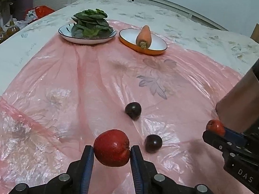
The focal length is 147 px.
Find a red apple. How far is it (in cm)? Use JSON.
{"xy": [111, 147], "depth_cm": 10.9}
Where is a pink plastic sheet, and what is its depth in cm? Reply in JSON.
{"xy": [53, 84], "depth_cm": 26.2}
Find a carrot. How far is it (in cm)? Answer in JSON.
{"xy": [144, 36], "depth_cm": 39.7}
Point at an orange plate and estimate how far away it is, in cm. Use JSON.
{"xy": [129, 43], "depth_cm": 40.8}
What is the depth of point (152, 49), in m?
0.426
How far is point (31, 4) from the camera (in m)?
1.342
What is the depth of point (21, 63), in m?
0.302
